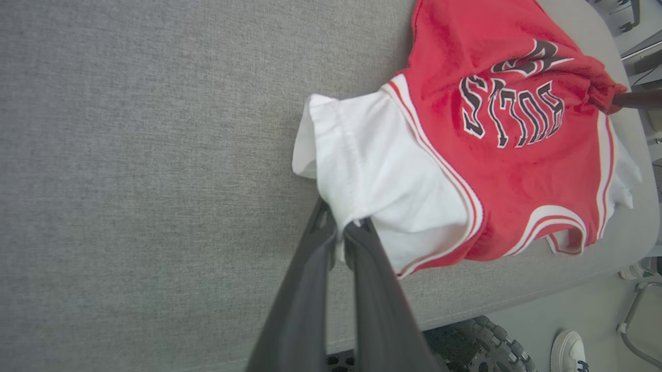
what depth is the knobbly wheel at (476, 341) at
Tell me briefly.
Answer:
The depth of the knobbly wheel at (476, 341) is 43.2 centimeters.
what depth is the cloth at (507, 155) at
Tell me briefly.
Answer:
The depth of the cloth at (507, 155) is 22.1 centimeters.
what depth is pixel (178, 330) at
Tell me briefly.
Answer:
The depth of pixel (178, 330) is 13.4 centimeters.
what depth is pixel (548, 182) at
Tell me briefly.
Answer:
The depth of pixel (548, 182) is 23.6 centimeters.
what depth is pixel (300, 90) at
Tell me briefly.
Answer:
The depth of pixel (300, 90) is 16.5 centimeters.
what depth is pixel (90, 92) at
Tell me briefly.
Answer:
The depth of pixel (90, 92) is 12.5 centimeters.
